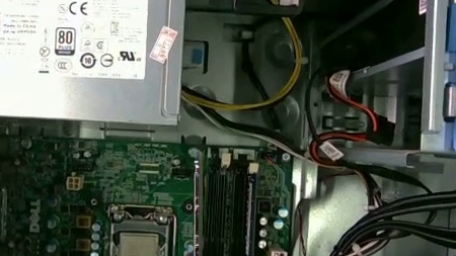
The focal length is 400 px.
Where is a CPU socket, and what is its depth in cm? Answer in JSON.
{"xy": [139, 244], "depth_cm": 31.0}
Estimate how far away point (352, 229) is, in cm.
27.0
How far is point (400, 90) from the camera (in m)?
0.29
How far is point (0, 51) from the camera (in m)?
0.17
